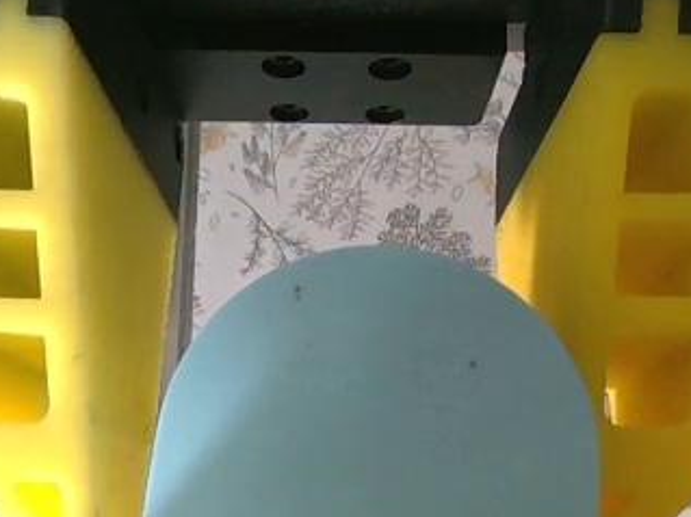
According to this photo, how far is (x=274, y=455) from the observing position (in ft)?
0.233

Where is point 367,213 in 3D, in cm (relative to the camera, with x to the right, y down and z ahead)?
(1.1, -2.2, 42.4)

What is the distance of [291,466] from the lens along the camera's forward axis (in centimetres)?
7.1

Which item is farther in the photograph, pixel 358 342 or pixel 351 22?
pixel 351 22

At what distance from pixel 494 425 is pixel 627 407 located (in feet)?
0.098

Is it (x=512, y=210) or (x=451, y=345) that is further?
(x=512, y=210)

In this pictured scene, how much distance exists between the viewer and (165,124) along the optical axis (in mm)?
124

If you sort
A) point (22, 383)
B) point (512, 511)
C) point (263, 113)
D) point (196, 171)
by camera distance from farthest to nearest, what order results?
point (196, 171), point (263, 113), point (22, 383), point (512, 511)

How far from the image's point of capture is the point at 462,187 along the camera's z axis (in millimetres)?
420

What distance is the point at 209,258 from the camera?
0.429 m

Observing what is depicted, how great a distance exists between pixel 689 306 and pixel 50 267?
65 millimetres

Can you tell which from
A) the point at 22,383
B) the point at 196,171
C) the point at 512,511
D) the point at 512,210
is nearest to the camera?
the point at 512,511

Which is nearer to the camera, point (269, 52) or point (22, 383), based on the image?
point (22, 383)

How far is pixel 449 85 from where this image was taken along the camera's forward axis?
0.431 feet

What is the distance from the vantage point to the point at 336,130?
452mm

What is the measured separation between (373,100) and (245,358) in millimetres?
73

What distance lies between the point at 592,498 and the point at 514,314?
0.68 inches

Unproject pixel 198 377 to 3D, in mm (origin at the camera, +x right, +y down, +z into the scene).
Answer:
(-13, 10, 73)

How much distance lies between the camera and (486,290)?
74 millimetres

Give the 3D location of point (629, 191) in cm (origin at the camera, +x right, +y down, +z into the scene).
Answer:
(3.1, -0.7, 9.4)

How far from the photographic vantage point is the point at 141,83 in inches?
4.45
